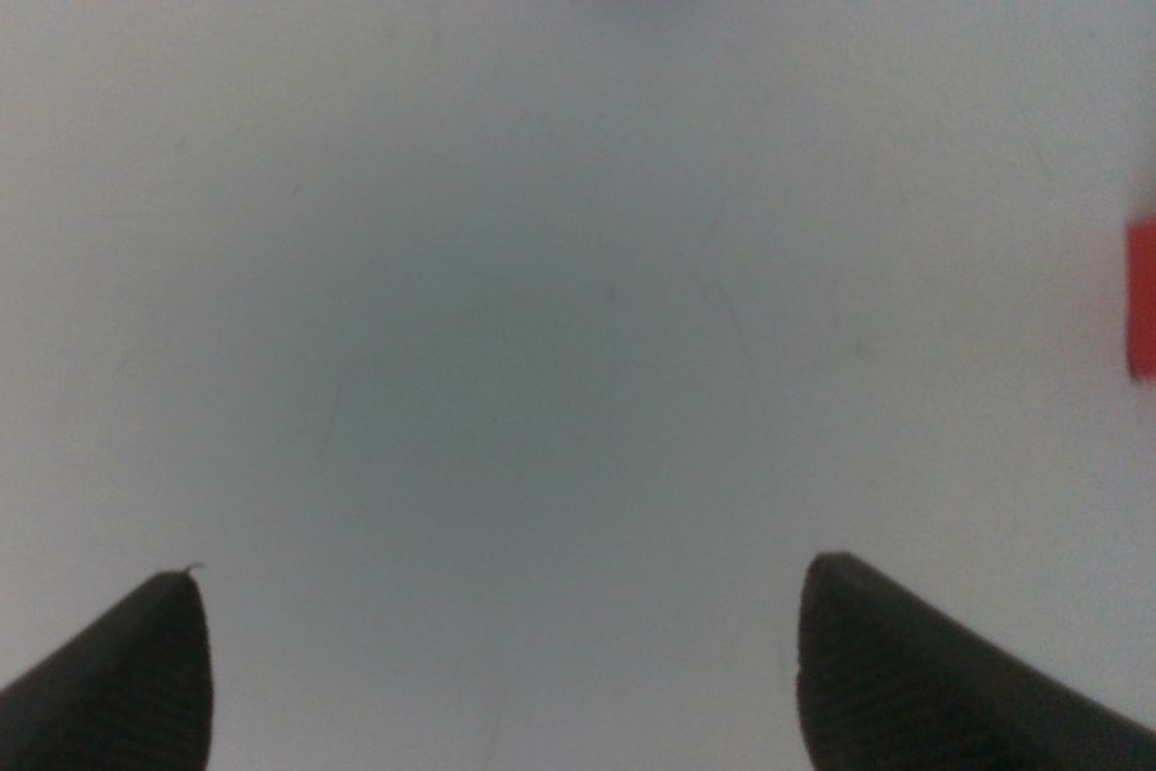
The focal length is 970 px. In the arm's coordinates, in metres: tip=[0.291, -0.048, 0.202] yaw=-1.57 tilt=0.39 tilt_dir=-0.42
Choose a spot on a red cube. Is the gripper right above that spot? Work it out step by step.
Red cube: at (1144, 300)
Spot straight below the gripper: (390, 479)
Gap right in the picture ≈ 0.251 m
Gap up in the picture ≈ 0.050 m
Picture right, in the arm's axes = (cos(yaw), sin(yaw)) = (cos(-1.57), sin(-1.57)) = (0.001, -1.000)
Picture up, in the arm's axes = (-sin(yaw), cos(yaw)) = (1.000, 0.001)
Move = gap right * picture right + gap up * picture up = 0.251 * (0.001, -1.000) + 0.050 * (1.000, 0.001) = (0.050, -0.251) m
Goal = tip + move = (0.291, -0.048) + (0.050, -0.251) = (0.341, -0.299) m
Length of the move = sqrt(0.050^2 + (-0.251)^2) = 0.256 m
Lined up (within 0.02 m)? 0.256 >= 0.02, so no
